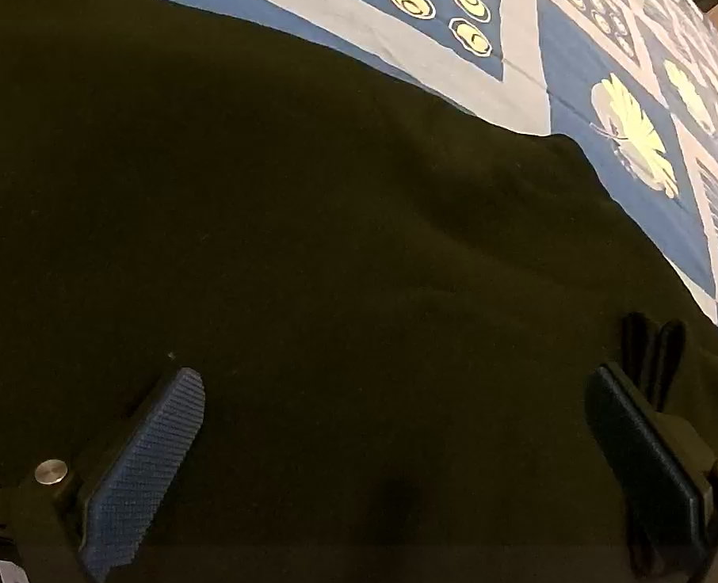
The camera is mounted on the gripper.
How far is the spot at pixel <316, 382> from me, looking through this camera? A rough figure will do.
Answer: Roughly 6 inches.
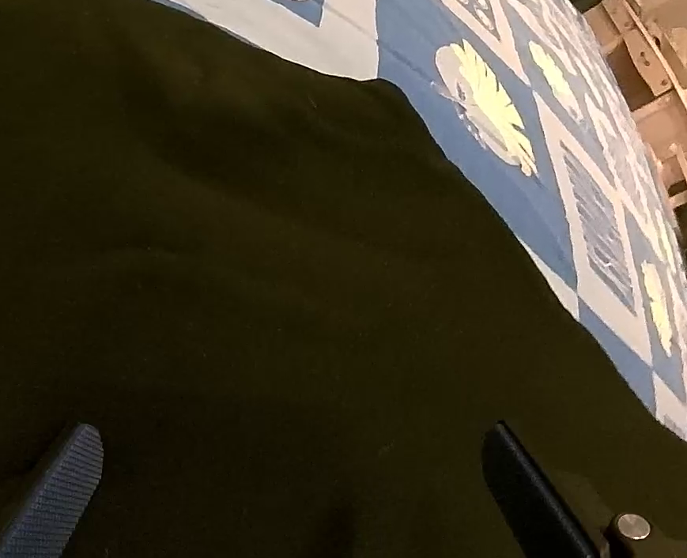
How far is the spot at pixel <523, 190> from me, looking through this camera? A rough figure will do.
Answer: Roughly 14 inches.
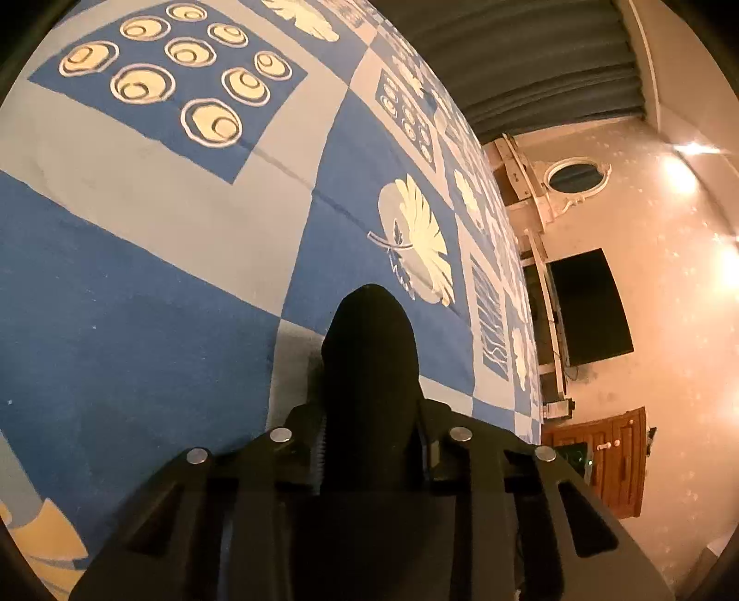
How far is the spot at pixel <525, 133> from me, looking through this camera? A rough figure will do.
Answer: Roughly 98 inches.
